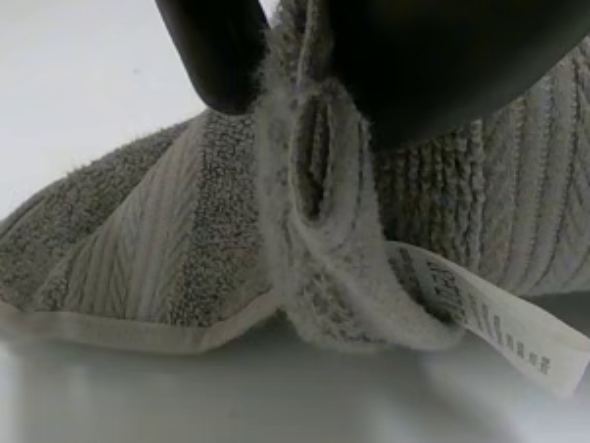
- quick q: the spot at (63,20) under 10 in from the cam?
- No
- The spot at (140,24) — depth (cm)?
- 42.5 cm
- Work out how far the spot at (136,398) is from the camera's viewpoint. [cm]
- 21.5 cm
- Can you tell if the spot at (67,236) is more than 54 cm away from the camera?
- No
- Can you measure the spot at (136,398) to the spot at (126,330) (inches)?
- 0.8 in
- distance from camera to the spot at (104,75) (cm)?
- 38.1 cm
